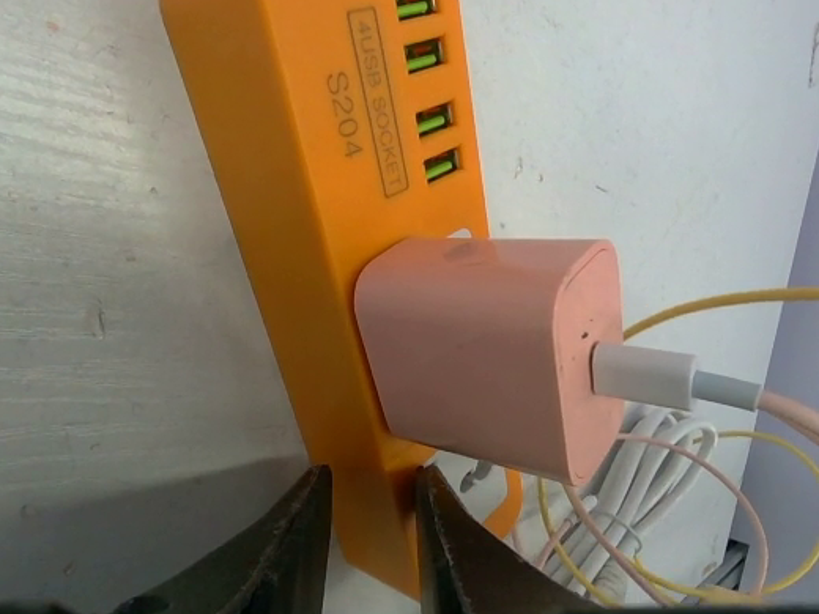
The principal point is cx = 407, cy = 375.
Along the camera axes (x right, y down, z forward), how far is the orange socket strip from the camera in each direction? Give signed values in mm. [-23, -28, 118]
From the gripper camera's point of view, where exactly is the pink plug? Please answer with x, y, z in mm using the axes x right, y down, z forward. [14, -3, 103]
